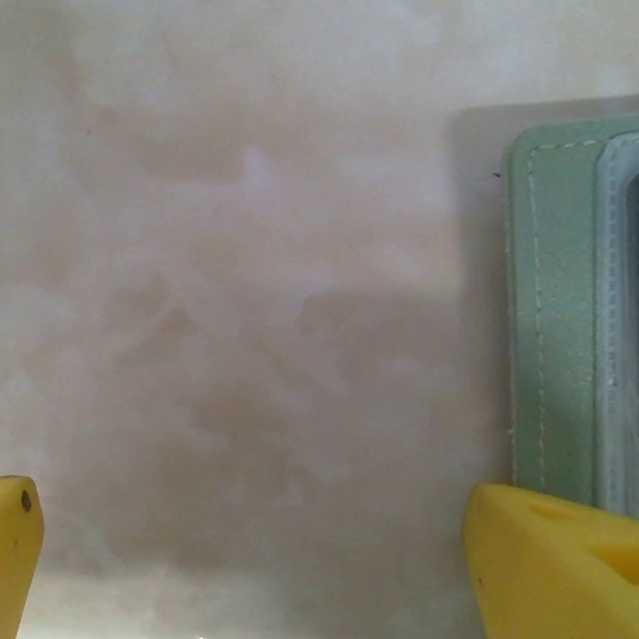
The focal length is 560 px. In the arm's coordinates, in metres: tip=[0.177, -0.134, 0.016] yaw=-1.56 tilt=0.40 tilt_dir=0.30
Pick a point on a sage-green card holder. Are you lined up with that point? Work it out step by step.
Sage-green card holder: pixel (605, 194)
Spot straight below the gripper: (258, 487)
Error right in the image ≈ 0.052 m
Error up in the image ≈ 0.051 m
Image right, in the arm's axes = (cos(yaw), sin(yaw)) = (cos(-1.56), sin(-1.56)) = (0.011, -1.000)
Image up, in the arm's axes = (-sin(yaw), cos(yaw)) = (1.000, 0.011)
Move = error right * image right + error up * image up = 0.052 * (0.011, -1.000) + 0.051 * (1.000, 0.011) = (0.052, -0.051) m
Goal = tip + move = (0.177, -0.134) + (0.052, -0.051) = (0.229, -0.185) m
Distance to move = sqrt(0.052^2 + (-0.051)^2) = 0.073 m
Lined up (within 0.02 m)? 0.073 >= 0.02, so no
